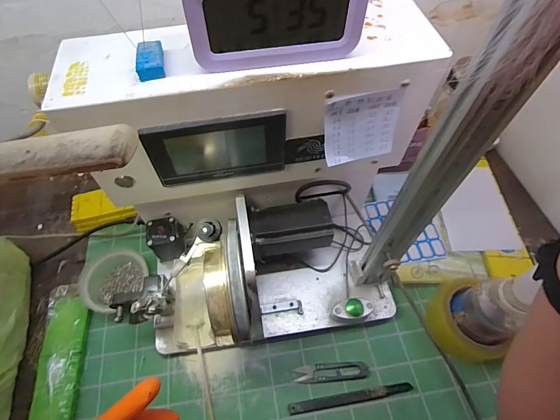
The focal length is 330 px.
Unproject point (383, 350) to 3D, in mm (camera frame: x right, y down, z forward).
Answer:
(145, 197, 497)

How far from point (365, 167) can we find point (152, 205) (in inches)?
12.48

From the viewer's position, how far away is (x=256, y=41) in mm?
265

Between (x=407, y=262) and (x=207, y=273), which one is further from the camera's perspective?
(x=407, y=262)

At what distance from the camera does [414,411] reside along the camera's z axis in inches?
18.10

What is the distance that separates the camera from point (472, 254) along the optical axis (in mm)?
569

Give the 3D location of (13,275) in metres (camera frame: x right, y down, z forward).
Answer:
(-0.410, 0.100, 0.489)

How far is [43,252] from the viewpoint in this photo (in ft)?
1.849

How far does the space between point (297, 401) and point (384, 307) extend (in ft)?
0.584

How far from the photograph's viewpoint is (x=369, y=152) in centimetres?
36.3

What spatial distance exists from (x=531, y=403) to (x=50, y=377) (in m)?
0.554

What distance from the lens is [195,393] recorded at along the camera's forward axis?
1.529 ft

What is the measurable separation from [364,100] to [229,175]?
15.8cm

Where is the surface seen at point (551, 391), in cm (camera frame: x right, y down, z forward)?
(20.4, 13.7, 27.8)

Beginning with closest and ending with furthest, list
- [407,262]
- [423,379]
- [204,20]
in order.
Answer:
[204,20] < [423,379] < [407,262]

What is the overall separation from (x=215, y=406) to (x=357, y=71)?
44.4 centimetres

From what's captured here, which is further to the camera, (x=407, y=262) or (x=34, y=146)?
(x=407, y=262)

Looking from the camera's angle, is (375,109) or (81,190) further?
(81,190)

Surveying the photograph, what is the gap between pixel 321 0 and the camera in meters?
0.246

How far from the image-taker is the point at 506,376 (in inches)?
12.49

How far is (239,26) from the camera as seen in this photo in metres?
0.251

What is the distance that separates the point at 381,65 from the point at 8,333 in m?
0.588

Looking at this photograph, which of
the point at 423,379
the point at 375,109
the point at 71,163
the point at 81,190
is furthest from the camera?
the point at 81,190
